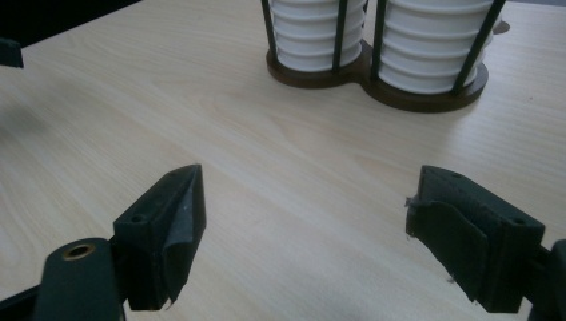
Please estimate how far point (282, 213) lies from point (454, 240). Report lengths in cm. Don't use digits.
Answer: Twelve centimetres
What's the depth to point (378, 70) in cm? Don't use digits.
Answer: Twenty-five centimetres
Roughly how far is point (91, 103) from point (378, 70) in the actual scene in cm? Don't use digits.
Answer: Thirty centimetres
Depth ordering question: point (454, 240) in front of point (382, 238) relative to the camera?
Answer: Yes
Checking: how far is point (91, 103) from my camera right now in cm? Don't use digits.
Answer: Thirty-two centimetres
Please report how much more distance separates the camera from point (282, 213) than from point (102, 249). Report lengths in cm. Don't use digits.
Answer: Thirteen centimetres
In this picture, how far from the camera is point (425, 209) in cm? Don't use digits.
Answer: Nine centimetres
